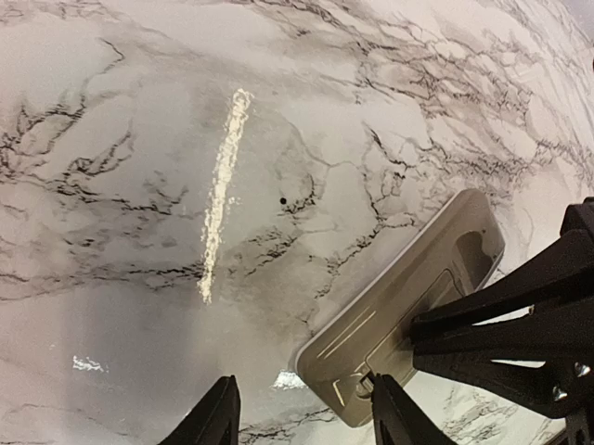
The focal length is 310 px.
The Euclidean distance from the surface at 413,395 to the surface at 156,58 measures 20.7 centimeters.
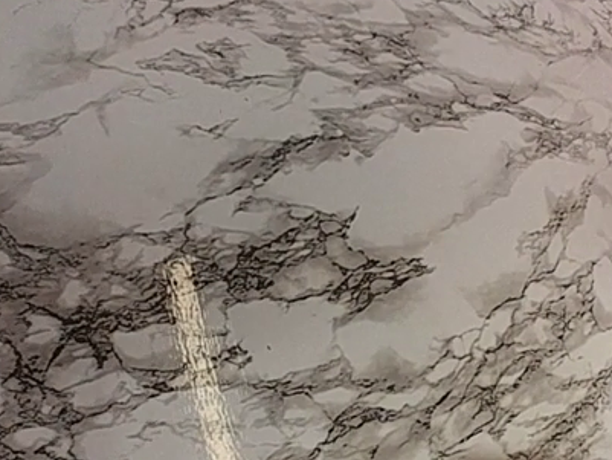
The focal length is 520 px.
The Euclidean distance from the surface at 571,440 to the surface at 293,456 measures 18.4 centimeters.
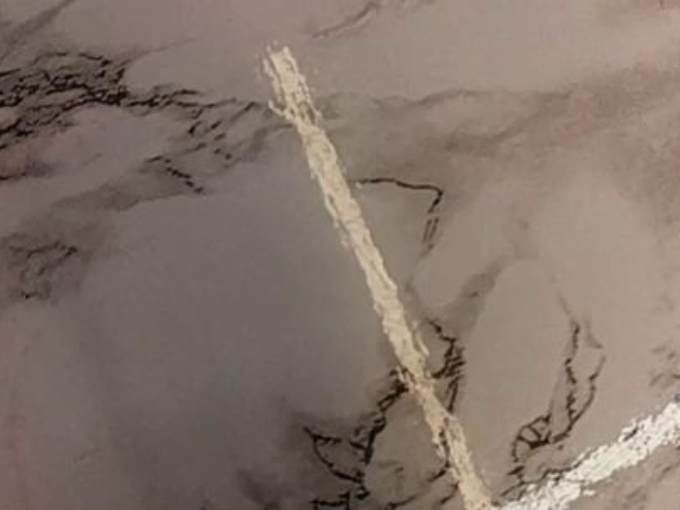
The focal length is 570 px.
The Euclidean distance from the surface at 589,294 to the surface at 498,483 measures 3.9 centimeters.
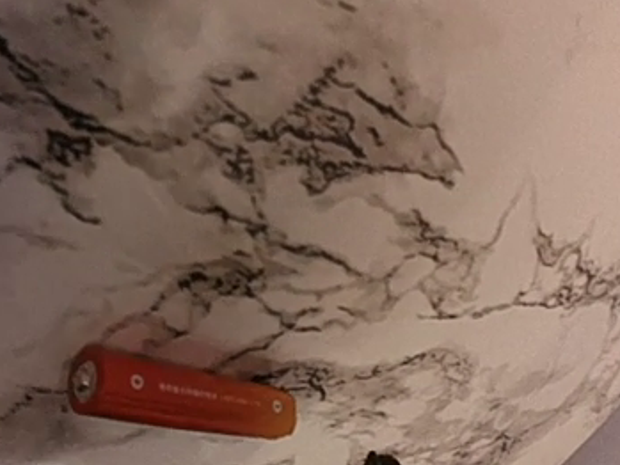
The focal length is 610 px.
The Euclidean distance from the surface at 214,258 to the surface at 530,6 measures 6.4 centimeters.
